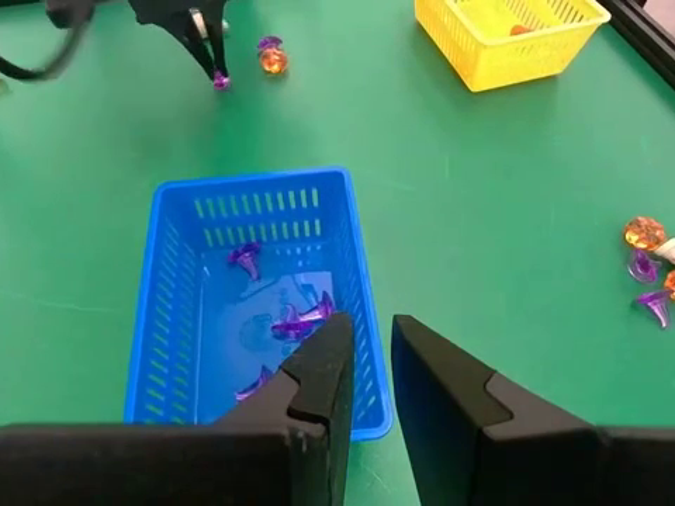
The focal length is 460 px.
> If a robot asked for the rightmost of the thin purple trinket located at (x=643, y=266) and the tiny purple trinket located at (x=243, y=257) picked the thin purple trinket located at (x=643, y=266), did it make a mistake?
no
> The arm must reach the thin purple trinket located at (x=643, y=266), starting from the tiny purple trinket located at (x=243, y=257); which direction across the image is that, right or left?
right
